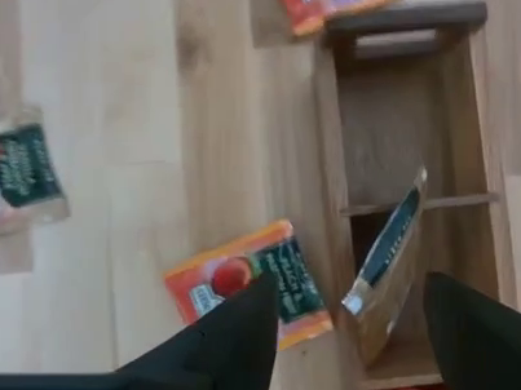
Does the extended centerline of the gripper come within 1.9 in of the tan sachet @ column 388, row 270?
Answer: Yes
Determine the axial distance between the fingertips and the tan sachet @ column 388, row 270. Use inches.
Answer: 1.5
